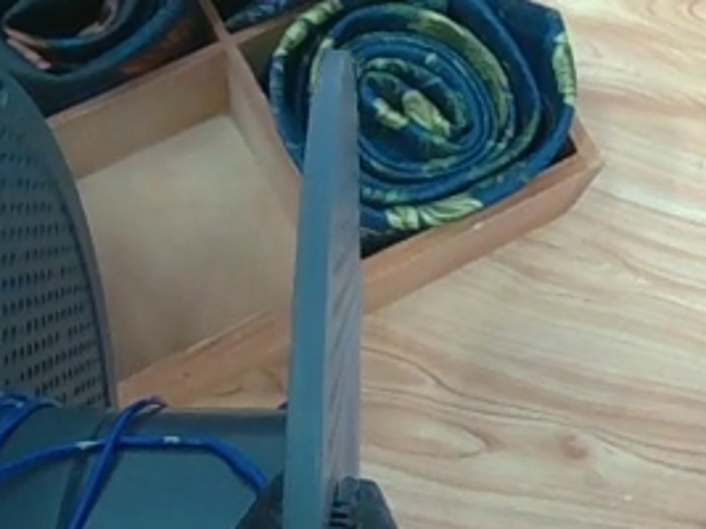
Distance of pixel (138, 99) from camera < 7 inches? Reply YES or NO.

NO.

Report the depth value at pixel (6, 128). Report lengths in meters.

Somewhere near 0.20 meters.

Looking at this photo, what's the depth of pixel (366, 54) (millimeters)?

It's about 376 millimeters away.

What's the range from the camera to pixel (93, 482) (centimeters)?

About 17 centimeters.

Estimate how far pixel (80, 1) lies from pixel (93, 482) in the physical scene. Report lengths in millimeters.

~240 millimeters

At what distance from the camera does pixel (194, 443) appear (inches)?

7 inches from the camera.

